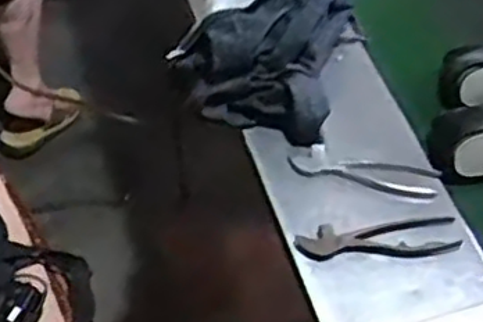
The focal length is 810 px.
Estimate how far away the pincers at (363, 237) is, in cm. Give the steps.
Opposite edges: (298, 251), (460, 239)
Actual size parallel to the image plane ≈ 20.0 cm
Apparent size = √((460 - 298)² + (251 - 239)²) = 162 px
Depth = focal length × actual size / apparent size = 810 × 20.0 / 162 = 100.0 cm
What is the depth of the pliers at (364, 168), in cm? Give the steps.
Opposite edges: (287, 158), (435, 189)
Actual size parallel to the image plane ≈ 19.9 cm
Apparent size = √((435 - 287)² + (189 - 158)²) = 151 px
Depth = focal length × actual size / apparent size = 810 × 19.9 / 151 = 106.7 cm
